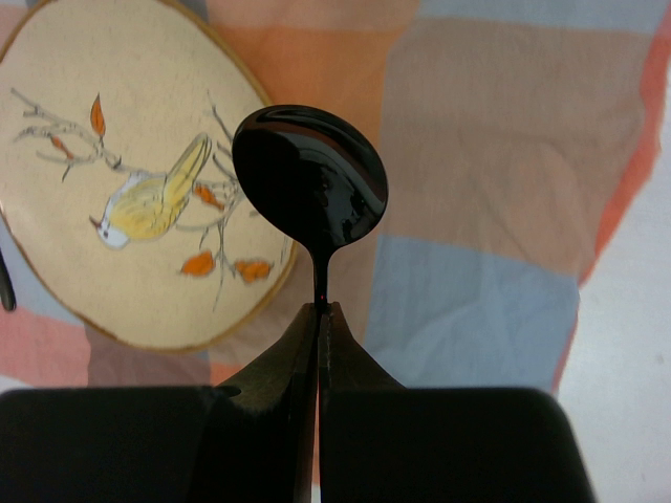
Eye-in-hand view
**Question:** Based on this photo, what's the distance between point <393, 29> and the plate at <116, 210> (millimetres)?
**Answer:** The distance is about 188 mm.

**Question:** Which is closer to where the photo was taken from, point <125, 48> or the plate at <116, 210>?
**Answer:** point <125, 48>

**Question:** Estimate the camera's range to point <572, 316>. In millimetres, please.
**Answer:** Depth: 193 mm.

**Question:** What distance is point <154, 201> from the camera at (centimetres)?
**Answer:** About 24.0 cm.

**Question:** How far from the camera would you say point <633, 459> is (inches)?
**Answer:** 9.1 in from the camera.

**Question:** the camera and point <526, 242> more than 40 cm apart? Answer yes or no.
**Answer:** No.

